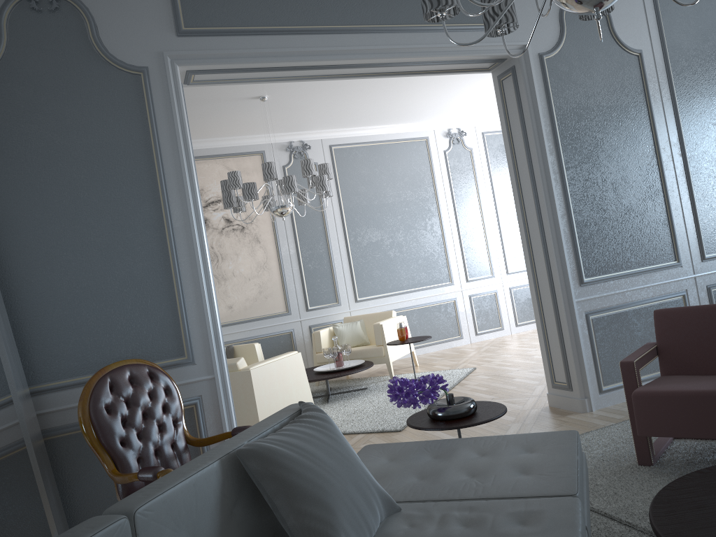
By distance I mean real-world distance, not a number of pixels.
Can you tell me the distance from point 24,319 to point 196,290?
739 millimetres

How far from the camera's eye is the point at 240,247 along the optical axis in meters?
6.71

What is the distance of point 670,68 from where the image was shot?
4.14 metres

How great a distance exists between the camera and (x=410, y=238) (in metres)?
7.41

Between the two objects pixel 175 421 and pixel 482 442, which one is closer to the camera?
pixel 482 442

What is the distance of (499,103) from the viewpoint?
13.2 feet

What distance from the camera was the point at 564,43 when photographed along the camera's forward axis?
3862 millimetres

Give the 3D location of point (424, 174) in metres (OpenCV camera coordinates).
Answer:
(0.80, -1.01, 7.55)

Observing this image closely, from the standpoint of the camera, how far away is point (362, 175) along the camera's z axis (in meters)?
7.27

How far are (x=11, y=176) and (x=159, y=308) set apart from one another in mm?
862

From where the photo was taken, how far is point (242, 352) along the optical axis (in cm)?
606

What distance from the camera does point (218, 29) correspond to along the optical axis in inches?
122

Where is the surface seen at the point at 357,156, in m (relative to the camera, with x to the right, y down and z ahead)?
(0.00, -1.18, 7.27)

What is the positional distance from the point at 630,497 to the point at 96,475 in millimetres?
2234

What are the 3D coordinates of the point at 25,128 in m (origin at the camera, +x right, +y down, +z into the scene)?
(-1.49, -0.58, 2.78)

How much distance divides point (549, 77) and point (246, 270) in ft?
13.0

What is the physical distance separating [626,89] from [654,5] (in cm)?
67

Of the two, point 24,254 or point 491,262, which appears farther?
point 491,262

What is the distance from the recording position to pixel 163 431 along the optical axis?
104 inches

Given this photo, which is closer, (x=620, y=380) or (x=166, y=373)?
(x=166, y=373)

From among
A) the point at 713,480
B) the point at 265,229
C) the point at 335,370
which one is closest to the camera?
the point at 713,480

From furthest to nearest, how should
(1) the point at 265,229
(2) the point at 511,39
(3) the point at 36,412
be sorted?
(1) the point at 265,229, (2) the point at 511,39, (3) the point at 36,412

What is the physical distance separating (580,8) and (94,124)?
2.17 metres
